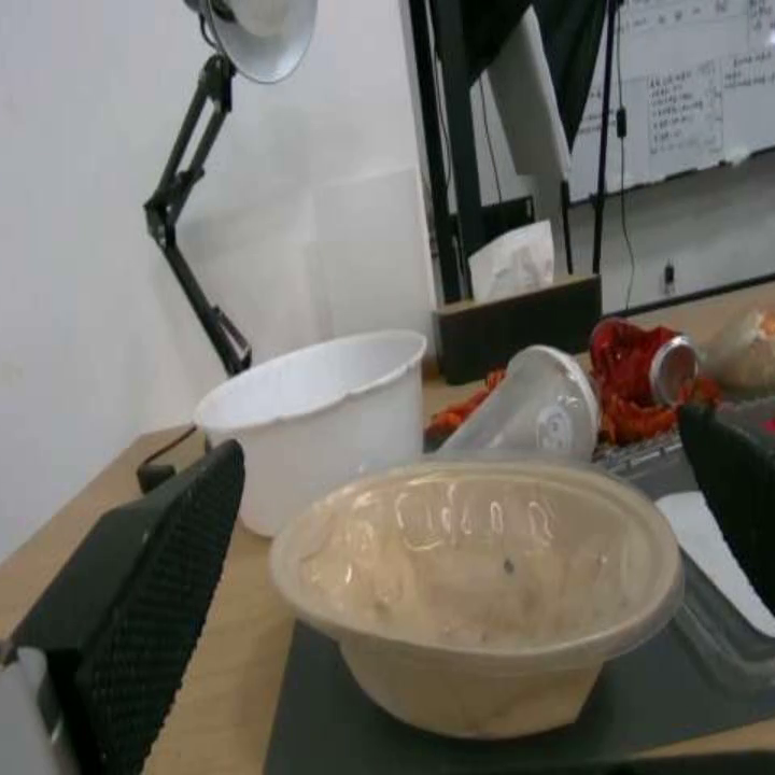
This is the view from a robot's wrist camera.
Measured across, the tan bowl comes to 16.7 centimeters.
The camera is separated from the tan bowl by 30.3 centimeters.
